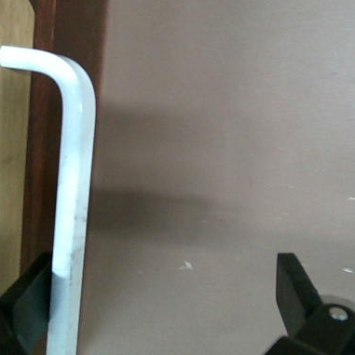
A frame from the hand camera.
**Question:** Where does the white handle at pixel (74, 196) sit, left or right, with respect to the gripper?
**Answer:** Left.

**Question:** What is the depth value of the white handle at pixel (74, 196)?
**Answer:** 5.0 in.

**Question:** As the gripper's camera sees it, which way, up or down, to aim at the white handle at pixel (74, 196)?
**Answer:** Up.

